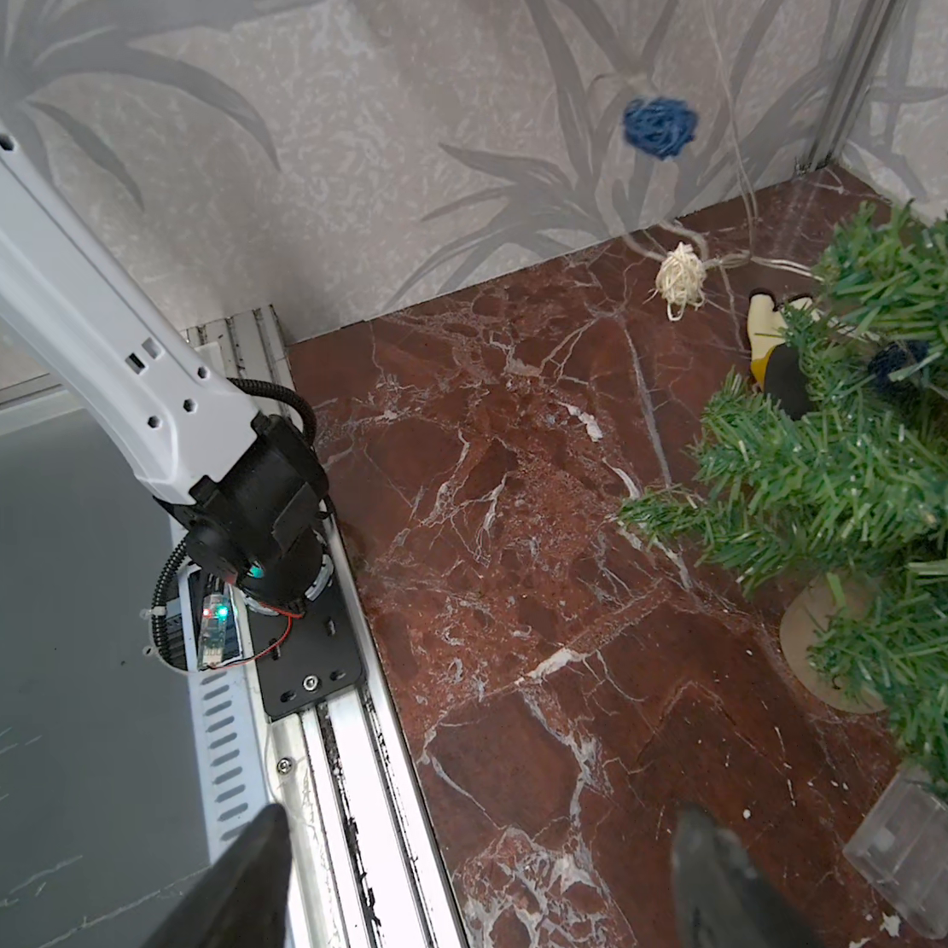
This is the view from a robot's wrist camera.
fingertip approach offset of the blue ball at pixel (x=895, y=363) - 16 cm
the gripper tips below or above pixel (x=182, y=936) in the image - above
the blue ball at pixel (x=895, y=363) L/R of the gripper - right
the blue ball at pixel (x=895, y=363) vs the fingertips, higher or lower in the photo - higher
